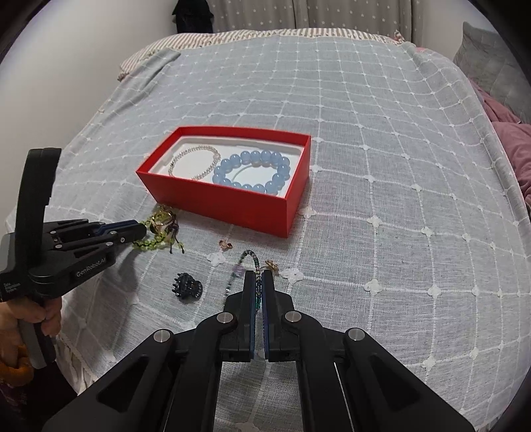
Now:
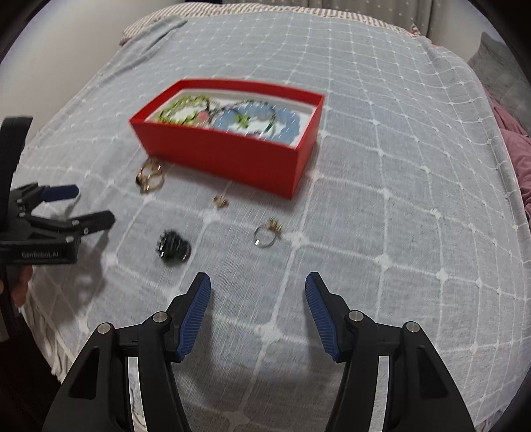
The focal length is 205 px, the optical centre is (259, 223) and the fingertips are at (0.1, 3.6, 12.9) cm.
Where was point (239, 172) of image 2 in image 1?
[239, 218]
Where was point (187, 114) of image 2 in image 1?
[188, 163]
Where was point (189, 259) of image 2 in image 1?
[201, 297]
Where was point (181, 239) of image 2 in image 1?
[193, 279]
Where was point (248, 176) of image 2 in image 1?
[247, 220]
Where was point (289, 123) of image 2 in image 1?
[280, 168]
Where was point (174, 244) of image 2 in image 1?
[188, 284]
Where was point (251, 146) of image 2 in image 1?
[248, 197]
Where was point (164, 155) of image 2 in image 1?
[171, 202]
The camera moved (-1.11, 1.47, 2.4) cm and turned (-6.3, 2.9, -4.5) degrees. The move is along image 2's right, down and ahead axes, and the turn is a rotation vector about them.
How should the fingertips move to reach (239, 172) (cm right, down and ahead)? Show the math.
In image 1: (239, 218)
Lens distortion: too large to triangulate
Depth ≈ 17.0 cm
Right of the camera ≈ -1.8 cm
Down from the camera ≈ -4.4 cm
From the fingertips = (right, down, depth) - fingertips = (-1.8, -4.4, 17.0) - (0.1, 3.6, 12.9) = (-1.9, -8.0, 4.1) cm
Would the fingertips close on that exact spot? no
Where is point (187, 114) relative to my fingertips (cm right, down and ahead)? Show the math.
In image 1: (188, 163)
Lens distortion: too large to triangulate
Depth ≈ 18.1 cm
Right of the camera ≈ -7.5 cm
Down from the camera ≈ -11.3 cm
From the fingertips = (right, down, depth) - fingertips = (-7.5, -11.3, 18.1) - (0.1, 3.6, 12.9) = (-7.6, -14.9, 5.2) cm
Would the fingertips close on that exact spot? no
